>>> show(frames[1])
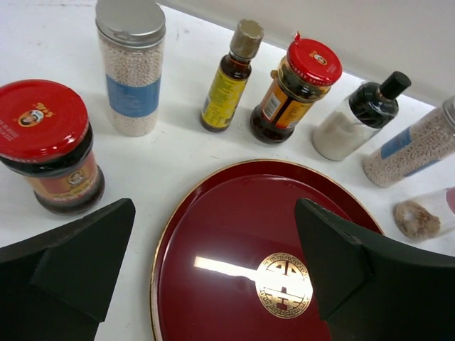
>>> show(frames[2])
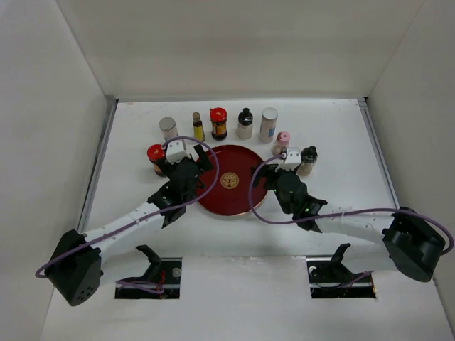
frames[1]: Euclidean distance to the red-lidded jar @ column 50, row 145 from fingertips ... 0.120 m
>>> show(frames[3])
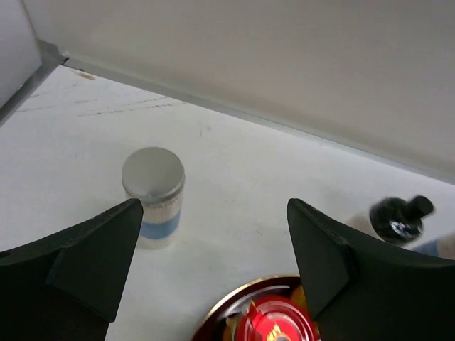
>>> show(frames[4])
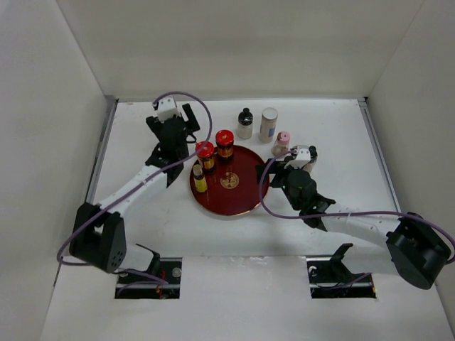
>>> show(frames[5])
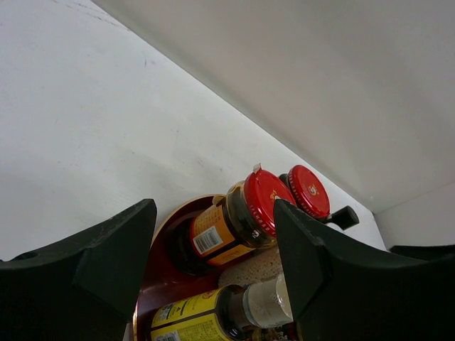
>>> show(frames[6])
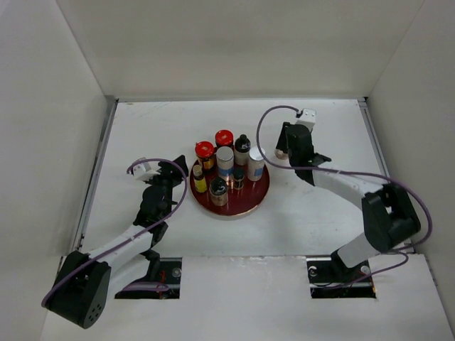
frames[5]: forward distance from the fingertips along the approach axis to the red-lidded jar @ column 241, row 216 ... 0.039 m
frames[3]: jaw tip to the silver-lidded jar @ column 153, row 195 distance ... 0.112 m
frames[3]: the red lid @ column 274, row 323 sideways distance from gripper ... right by 0.046 m
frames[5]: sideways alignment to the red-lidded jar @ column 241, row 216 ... right by 0.021 m
